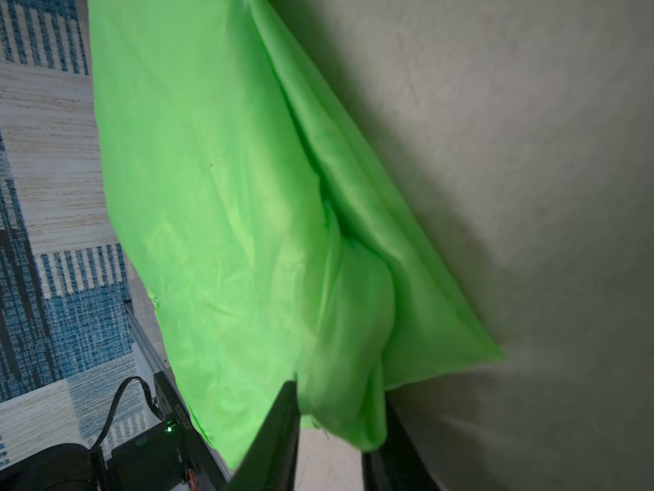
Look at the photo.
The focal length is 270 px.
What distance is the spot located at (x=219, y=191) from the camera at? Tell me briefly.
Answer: Close to 0.097m.
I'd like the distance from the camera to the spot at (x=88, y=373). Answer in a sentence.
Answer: It's roughly 0.518m from the lens.
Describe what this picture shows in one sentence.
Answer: A gripper's dark fingers are at a piece of bright green fabric lying against a plain pale surface, with a blue and white patterned surface and some black equipment with a cable at the left.
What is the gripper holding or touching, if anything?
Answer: It is holding a bunched edge of bright green fabric.
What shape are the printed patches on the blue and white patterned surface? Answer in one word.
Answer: Rectangular
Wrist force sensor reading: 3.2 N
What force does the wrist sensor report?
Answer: It reports 3.2 N.
